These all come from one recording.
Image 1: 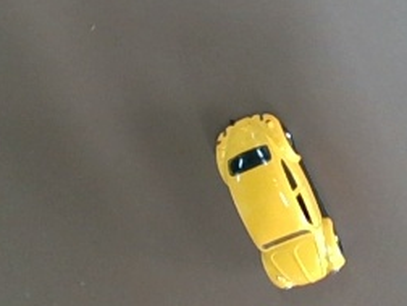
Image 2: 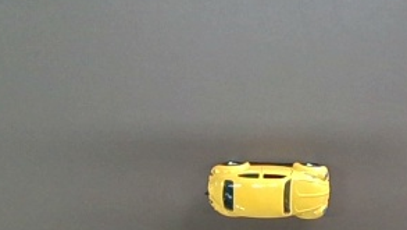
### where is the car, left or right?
right

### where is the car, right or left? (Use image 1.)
right

